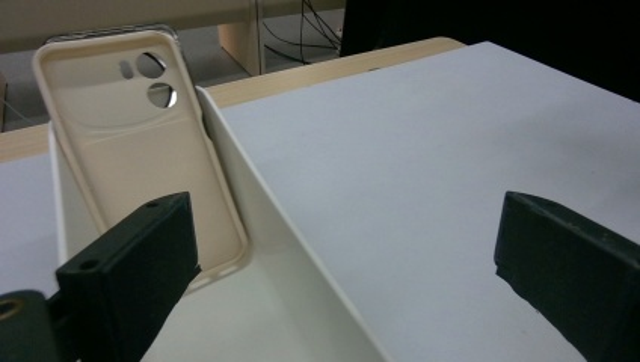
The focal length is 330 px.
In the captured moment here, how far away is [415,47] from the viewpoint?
63.5cm

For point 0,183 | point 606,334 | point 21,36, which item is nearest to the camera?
point 606,334

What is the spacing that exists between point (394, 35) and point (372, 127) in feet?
4.049

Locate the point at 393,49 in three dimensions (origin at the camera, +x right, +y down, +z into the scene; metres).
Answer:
(0.140, -0.252, 0.622)

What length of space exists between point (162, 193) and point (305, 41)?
7.295ft

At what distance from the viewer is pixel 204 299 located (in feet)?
0.732

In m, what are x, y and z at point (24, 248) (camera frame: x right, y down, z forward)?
(-0.221, 0.050, 0.244)

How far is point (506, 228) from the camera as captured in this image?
0.279 feet

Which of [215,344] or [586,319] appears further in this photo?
[215,344]

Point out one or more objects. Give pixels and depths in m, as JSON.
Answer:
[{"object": "phone case", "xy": [138, 151], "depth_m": 0.221}]

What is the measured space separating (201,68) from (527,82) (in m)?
1.791

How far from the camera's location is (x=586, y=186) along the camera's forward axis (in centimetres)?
33.7

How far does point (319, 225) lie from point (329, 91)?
234 millimetres

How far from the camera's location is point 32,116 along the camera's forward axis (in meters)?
1.524

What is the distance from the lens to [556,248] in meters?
0.073

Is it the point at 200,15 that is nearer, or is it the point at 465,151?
the point at 465,151

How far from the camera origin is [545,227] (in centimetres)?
7.5

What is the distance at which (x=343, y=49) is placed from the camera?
163.0cm
